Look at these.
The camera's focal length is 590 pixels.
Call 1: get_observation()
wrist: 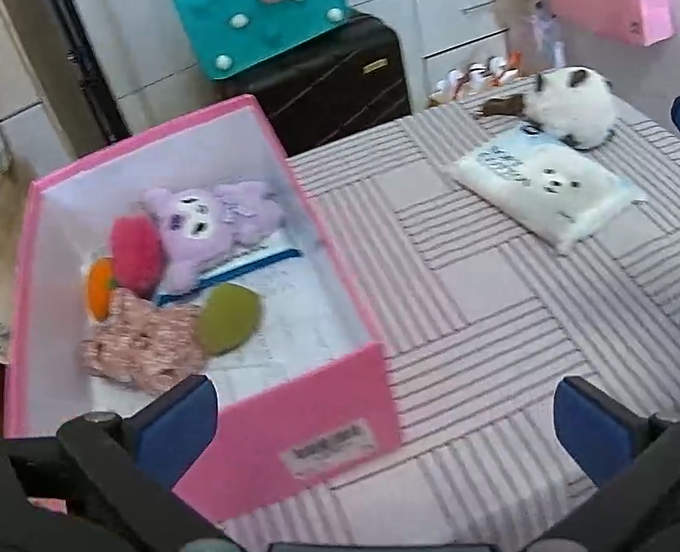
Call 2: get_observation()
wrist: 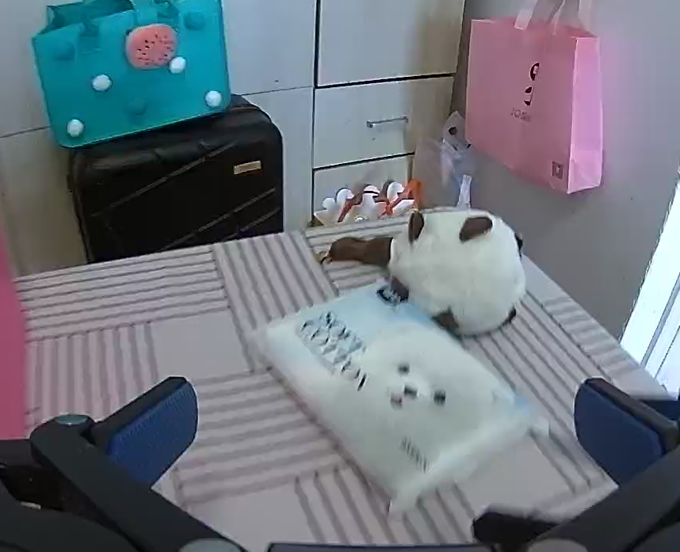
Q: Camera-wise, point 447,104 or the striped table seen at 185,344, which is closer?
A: The striped table seen at 185,344
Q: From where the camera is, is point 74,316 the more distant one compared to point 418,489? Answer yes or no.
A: Yes
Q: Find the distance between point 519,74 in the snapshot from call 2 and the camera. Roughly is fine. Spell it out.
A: Ninety-six centimetres
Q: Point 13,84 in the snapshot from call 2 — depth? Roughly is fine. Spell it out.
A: Eighty-nine centimetres
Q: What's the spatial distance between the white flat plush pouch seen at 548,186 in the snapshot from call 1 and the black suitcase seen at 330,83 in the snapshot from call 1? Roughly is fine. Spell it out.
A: Seventy centimetres
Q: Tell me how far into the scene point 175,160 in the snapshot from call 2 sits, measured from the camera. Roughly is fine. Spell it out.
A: Eighty-eight centimetres
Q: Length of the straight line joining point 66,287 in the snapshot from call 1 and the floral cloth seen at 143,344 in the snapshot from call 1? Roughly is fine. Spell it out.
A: Eleven centimetres
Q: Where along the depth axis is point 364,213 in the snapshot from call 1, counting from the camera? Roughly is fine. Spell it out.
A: Fifty centimetres
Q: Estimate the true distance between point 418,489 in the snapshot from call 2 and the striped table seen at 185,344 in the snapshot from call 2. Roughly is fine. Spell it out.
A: Sixteen centimetres
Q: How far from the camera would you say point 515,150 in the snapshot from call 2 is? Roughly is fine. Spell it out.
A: One hundred one centimetres
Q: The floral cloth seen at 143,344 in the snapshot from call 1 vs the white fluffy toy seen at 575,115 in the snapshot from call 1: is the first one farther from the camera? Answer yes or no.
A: No
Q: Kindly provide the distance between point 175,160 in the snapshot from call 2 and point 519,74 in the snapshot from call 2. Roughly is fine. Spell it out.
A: Sixty centimetres
